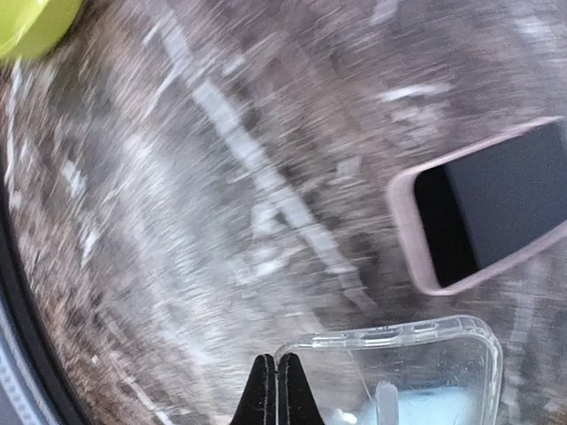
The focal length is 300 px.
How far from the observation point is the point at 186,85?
0.577 ft

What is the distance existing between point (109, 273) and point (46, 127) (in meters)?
0.129

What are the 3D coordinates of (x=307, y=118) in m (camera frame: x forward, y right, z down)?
(0.169, 0.019, -0.055)

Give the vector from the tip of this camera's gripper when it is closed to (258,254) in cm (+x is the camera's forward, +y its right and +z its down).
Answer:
(7.9, -1.0, -2.8)

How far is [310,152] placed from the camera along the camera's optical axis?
169 mm

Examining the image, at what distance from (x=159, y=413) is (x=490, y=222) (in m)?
0.257

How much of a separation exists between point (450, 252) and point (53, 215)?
269 mm

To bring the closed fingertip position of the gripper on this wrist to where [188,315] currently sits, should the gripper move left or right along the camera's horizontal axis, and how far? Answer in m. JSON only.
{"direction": "left", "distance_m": 0.055}

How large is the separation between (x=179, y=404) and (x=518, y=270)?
252 millimetres

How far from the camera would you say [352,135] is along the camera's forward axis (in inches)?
6.57

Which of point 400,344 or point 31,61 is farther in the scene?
point 31,61

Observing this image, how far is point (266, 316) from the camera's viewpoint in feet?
0.565

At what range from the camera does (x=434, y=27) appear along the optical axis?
0.160 m

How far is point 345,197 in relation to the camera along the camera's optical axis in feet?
0.550

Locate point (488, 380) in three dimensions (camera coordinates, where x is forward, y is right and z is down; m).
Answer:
(0.153, 0.148, 0.116)

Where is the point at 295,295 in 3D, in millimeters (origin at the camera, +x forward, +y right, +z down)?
(171, 12, 47)

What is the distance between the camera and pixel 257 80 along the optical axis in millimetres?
172

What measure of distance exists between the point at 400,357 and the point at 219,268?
0.123 m

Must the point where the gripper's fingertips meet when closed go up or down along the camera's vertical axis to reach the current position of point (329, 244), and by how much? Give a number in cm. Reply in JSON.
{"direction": "up", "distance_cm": 3.4}

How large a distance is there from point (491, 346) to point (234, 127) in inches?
8.69

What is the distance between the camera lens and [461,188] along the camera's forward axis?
0.491 feet

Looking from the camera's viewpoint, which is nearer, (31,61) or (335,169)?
(335,169)

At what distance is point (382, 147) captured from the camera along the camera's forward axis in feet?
0.542

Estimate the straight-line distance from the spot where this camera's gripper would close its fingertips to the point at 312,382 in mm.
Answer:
91
